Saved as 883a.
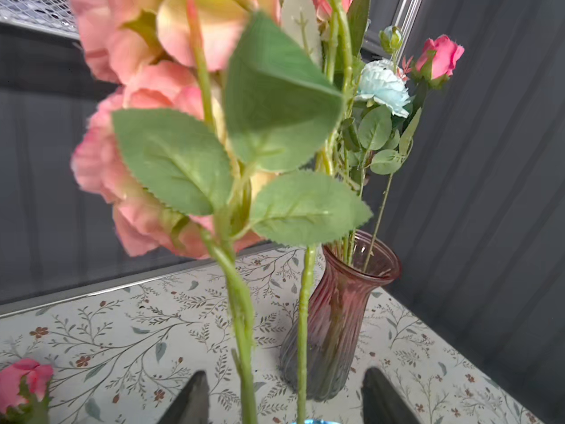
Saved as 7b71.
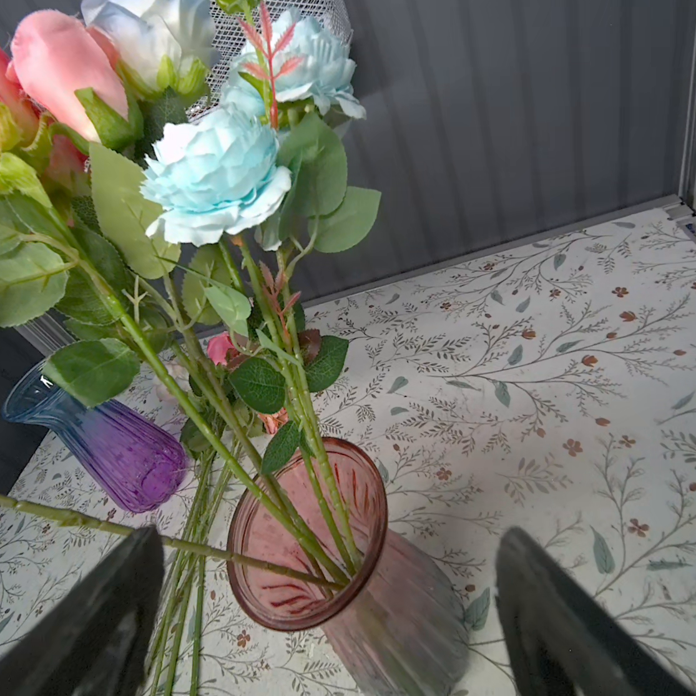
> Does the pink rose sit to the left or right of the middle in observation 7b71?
Left.
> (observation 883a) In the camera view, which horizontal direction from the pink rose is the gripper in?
Right.
